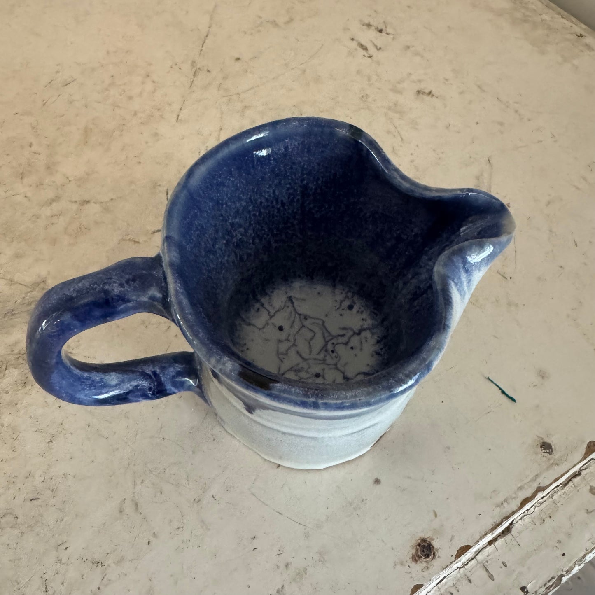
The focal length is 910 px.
In this image, the depth of the pitcher handle is roughly 8.8 inches.
Measured from the camera, the farther of the surface at (342,182) and the surface at (494,334) is the surface at (494,334).
As for the surface at (430,351) and the surface at (318,484), the farther away is the surface at (318,484).
